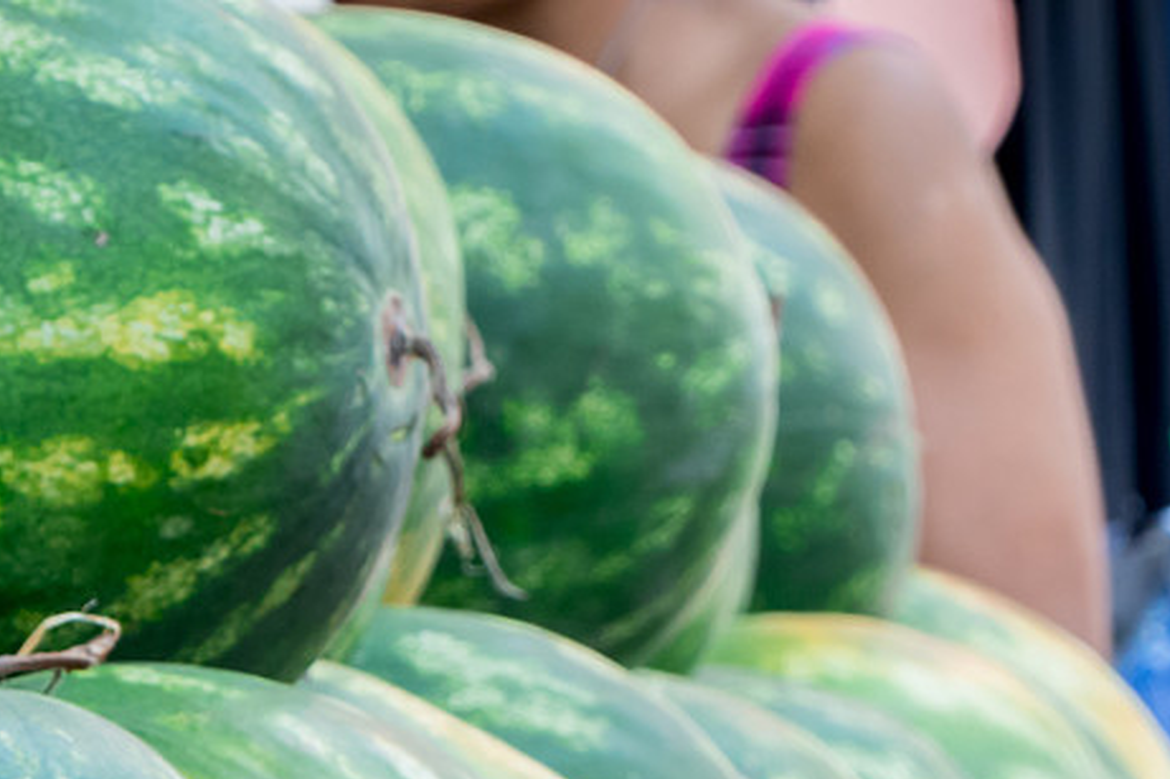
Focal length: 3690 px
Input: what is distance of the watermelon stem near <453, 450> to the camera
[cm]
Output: 132 centimetres.
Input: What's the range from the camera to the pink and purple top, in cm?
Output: 205 centimetres.
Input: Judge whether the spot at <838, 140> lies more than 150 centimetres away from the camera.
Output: Yes.
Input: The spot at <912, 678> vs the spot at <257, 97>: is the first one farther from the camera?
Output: Yes.
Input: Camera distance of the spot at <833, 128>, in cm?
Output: 205 centimetres.
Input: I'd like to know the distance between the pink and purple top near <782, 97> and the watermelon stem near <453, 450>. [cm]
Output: 78 centimetres.
